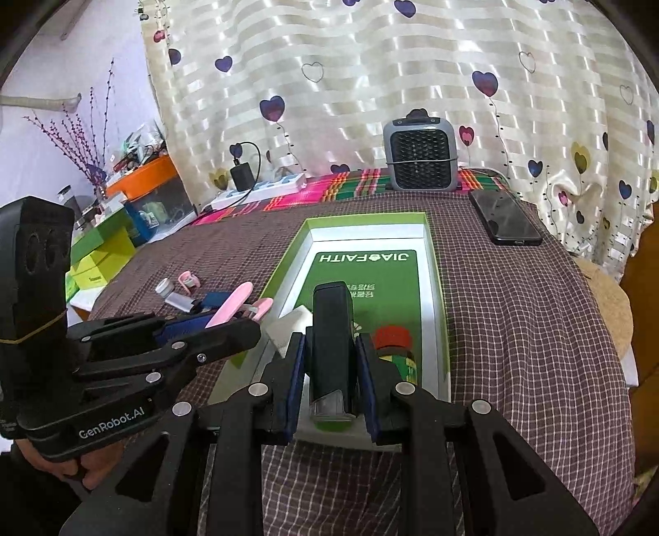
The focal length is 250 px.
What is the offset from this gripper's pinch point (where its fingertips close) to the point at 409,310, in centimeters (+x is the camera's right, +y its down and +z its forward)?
(6.8, -0.7, 7.9)

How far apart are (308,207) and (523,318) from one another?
1.260ft

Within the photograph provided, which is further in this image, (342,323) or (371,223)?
(371,223)

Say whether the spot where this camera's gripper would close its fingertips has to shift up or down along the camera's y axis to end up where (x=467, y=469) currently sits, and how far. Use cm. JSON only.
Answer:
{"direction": "down", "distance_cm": 2.0}

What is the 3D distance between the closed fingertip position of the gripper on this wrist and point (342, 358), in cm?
2.7

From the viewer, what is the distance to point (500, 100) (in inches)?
13.84

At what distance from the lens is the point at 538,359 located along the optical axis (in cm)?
13.5

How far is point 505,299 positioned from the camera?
18.5 centimetres

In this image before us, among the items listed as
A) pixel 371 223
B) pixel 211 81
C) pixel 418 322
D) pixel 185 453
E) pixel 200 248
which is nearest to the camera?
pixel 185 453

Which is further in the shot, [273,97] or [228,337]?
[273,97]

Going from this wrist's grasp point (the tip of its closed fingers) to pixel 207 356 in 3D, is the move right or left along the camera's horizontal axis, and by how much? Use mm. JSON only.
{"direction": "left", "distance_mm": 58}

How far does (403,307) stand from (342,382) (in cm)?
13.1

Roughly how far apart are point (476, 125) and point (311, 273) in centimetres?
49.7

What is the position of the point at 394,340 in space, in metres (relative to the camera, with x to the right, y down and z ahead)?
(0.042, 0.040, 0.153)

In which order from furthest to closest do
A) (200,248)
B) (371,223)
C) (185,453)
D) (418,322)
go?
(200,248), (371,223), (418,322), (185,453)

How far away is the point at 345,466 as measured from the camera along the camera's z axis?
0.399 ft

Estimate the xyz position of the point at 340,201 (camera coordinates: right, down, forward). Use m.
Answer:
(0.022, -0.131, 0.433)

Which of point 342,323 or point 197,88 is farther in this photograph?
point 197,88

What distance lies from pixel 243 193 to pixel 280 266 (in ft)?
1.367

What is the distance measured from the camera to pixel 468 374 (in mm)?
148

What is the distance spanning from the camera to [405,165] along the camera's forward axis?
366mm

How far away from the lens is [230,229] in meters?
0.461

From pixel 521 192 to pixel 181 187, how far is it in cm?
93.5

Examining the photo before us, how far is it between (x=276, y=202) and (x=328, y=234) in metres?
0.258

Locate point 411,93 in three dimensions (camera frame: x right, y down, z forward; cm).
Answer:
(17.4, -38.0, 40.7)

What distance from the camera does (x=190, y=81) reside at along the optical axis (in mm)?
460

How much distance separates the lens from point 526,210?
0.284 meters
